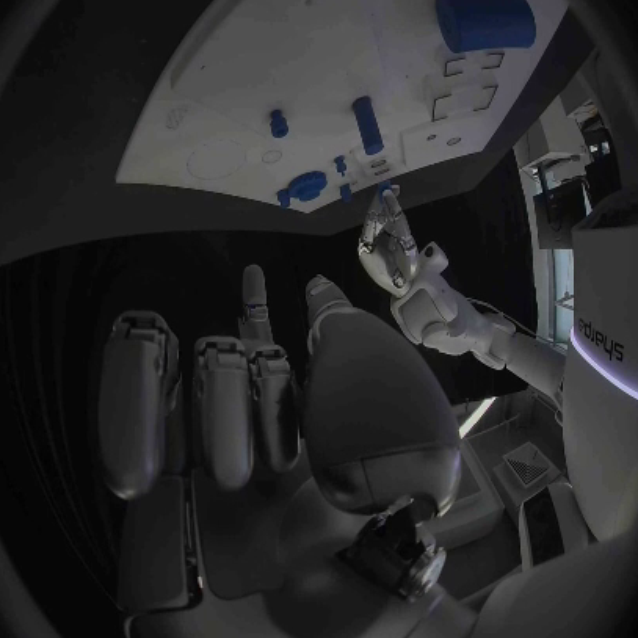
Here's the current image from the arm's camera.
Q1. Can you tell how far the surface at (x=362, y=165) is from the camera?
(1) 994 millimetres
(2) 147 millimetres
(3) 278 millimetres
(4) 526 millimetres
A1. (3)

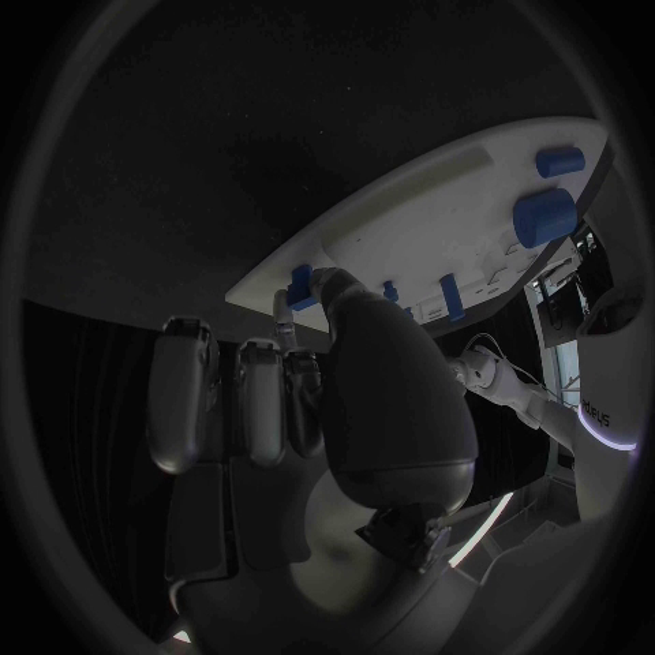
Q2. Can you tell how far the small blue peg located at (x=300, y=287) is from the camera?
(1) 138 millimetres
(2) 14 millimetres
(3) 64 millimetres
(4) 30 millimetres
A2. (1)

